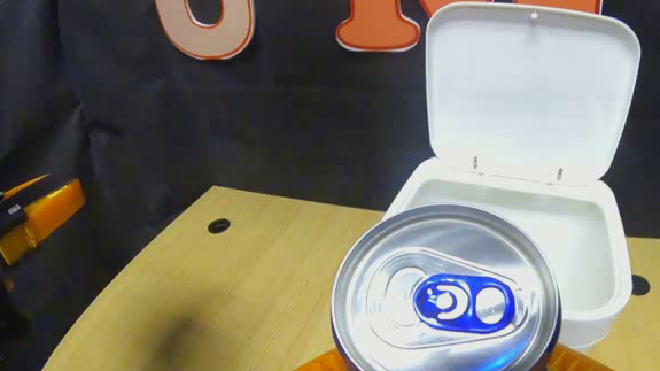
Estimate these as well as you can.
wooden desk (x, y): (x=199, y=311)
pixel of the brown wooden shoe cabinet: brown wooden shoe cabinet not visible
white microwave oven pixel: not in the image
